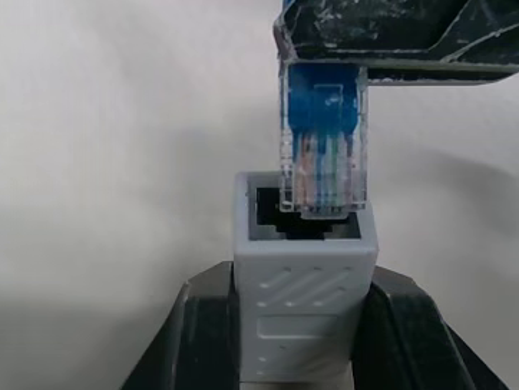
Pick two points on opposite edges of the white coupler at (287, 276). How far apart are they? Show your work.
True size: about 2.0 cm
Endpoints: (234, 276), (372, 276)
Apparent size = 372 - 234 = 138 px
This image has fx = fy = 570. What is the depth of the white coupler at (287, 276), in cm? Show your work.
Distance = focal length * true size / apparent size = 570 * 2.0 / 138 = 8.3 cm
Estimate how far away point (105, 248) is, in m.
0.11
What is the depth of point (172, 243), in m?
0.11
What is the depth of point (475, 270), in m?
0.11
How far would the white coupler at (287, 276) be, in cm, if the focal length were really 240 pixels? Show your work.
Distance = focal length * true size / apparent size = 240 * 2.0 / 138 = 3.5 cm
